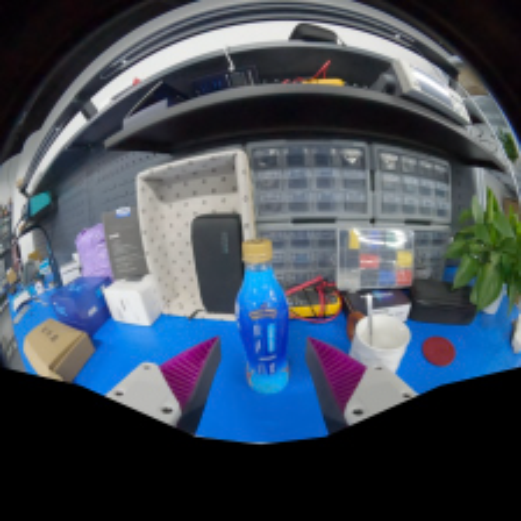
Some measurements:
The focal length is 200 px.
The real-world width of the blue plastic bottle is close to 0.05 metres.
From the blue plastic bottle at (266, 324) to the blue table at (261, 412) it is 0.15 metres.
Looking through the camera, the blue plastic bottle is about 0.21 metres away.
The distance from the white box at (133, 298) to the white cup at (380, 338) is 0.51 metres.
